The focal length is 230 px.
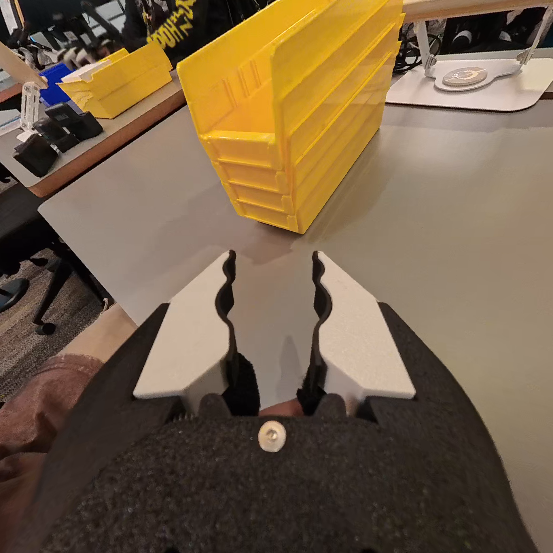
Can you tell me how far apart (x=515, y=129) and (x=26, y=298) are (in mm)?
2202

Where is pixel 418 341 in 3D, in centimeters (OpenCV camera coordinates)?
(4.7, 2.1, 7.6)

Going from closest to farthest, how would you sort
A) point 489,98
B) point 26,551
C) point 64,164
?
point 26,551 < point 489,98 < point 64,164

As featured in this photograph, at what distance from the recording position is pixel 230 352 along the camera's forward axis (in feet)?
0.237

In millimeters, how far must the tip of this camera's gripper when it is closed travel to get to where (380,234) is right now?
172

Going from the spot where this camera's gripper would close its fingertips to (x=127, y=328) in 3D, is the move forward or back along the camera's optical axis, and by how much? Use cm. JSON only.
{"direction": "forward", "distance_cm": 17.7}

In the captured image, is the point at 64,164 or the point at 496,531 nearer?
the point at 496,531

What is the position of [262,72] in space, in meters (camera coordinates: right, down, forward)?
(-0.016, -0.232, 0.264)

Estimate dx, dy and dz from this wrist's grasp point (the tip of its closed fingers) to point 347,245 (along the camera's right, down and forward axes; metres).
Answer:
(0.085, -0.022, 0.120)

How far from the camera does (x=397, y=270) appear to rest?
0.784ft

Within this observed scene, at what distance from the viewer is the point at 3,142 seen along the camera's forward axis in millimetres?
941

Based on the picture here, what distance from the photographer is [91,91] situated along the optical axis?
661 mm

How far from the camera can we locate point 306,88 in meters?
0.190

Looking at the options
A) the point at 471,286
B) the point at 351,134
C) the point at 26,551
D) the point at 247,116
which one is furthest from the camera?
the point at 351,134

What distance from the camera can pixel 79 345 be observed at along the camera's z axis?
12.91 inches

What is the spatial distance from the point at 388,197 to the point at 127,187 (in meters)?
0.515

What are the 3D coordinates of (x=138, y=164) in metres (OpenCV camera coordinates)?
(-0.329, -0.268, 0.555)

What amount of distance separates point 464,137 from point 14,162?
3.856 ft

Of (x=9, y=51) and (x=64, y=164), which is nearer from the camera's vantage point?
(x=64, y=164)

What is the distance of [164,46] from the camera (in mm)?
1008

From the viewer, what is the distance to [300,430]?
0.050 m

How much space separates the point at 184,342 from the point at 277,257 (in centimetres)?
22.0

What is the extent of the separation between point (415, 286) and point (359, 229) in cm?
9.4

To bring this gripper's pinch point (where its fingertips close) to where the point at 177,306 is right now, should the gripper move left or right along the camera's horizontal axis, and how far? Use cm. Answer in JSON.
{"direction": "left", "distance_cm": 3.8}

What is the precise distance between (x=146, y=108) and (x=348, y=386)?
92.7 centimetres

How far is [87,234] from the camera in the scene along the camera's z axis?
431 mm
